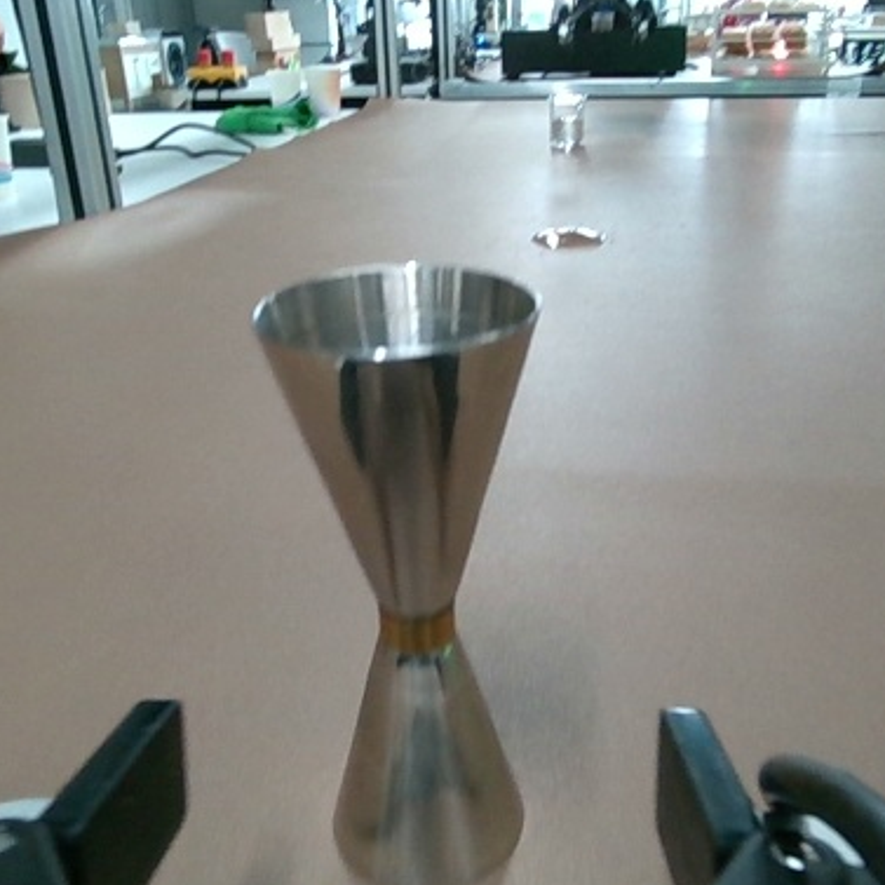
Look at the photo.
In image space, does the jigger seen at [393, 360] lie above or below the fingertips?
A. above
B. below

A

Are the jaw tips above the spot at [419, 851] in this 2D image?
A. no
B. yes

B

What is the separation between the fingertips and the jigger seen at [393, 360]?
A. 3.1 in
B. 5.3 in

A

